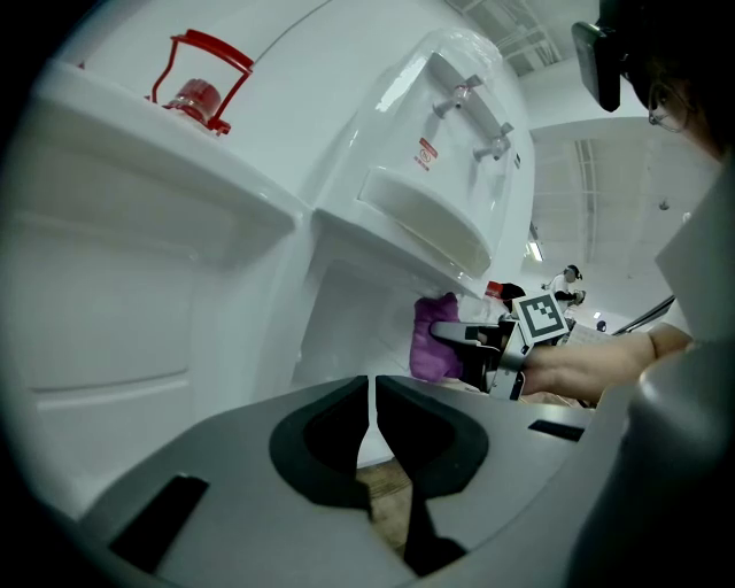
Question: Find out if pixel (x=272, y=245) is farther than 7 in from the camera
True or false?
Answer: False

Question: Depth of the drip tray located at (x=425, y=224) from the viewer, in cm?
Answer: About 15.8 cm

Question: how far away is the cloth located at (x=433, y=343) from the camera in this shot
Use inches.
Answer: About 10.0 in

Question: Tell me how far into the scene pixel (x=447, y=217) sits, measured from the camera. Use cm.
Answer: About 15.0 cm

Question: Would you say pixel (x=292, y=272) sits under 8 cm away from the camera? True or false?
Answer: False

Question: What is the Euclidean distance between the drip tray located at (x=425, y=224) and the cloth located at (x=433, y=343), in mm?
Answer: About 180 mm

